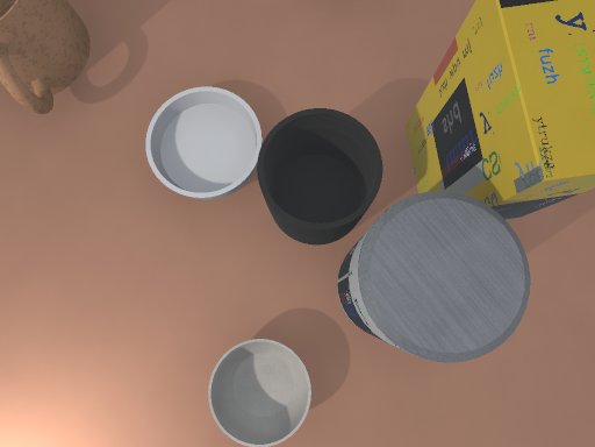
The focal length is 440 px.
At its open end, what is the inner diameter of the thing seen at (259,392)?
56 mm
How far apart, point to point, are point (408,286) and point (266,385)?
146 mm
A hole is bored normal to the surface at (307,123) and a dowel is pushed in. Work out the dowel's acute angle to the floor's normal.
90 degrees
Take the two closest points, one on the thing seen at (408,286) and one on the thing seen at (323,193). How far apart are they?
9 mm
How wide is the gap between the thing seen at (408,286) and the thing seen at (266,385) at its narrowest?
38 mm
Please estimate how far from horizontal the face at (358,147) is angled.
90 degrees
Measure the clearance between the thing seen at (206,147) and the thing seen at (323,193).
10 mm
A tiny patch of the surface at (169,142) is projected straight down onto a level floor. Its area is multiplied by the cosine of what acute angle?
1 degree
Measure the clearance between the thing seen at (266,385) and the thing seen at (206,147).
92 mm
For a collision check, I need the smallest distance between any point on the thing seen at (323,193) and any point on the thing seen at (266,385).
63 mm
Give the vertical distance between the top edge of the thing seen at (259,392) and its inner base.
23 mm
